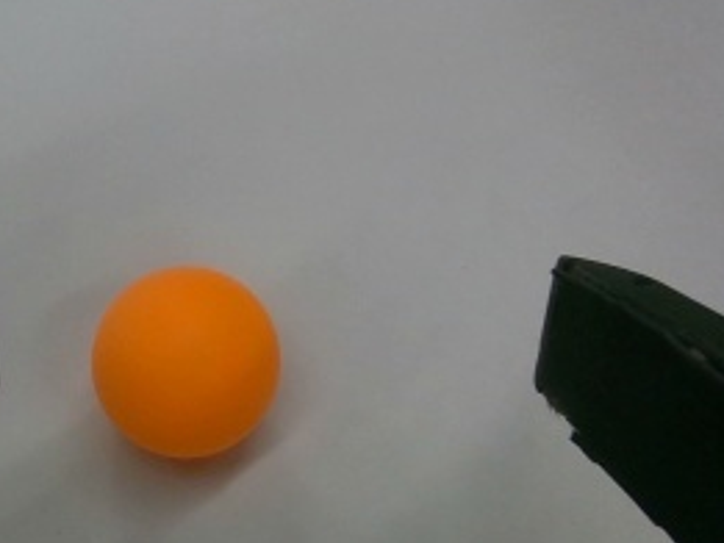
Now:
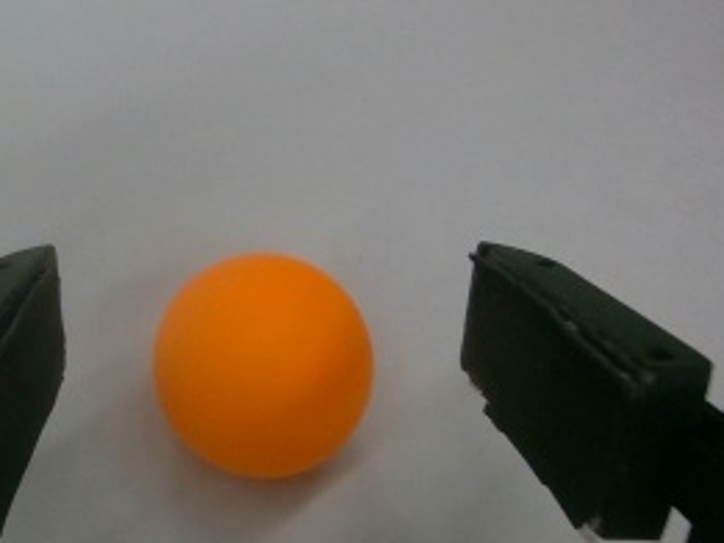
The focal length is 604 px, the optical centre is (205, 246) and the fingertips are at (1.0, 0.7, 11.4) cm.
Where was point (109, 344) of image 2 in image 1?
[55, 352]
